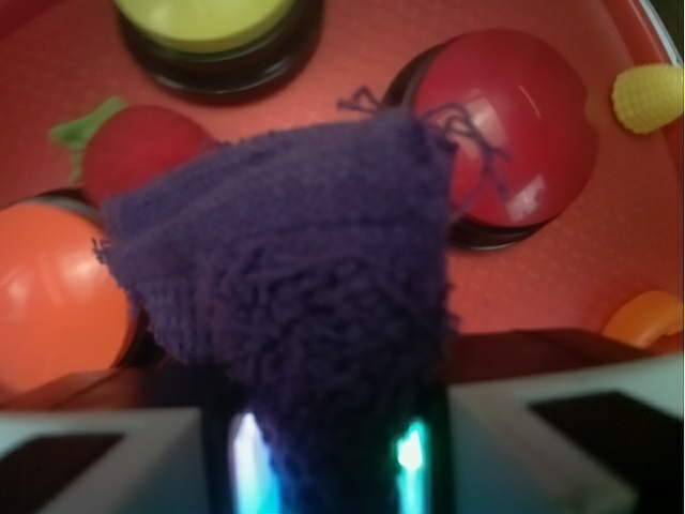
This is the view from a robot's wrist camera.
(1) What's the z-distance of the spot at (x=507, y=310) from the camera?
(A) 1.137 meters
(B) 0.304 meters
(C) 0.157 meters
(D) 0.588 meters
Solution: (C)
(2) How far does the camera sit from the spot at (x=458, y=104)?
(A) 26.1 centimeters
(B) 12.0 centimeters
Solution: (B)
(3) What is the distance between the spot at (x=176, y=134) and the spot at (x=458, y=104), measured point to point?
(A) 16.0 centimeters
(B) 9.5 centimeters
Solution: (B)
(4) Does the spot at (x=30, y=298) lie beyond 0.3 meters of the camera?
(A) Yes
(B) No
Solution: (B)
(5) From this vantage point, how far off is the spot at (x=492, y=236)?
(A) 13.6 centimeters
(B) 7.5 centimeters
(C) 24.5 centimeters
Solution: (A)
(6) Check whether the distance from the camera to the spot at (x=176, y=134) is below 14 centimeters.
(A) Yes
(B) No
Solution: (A)
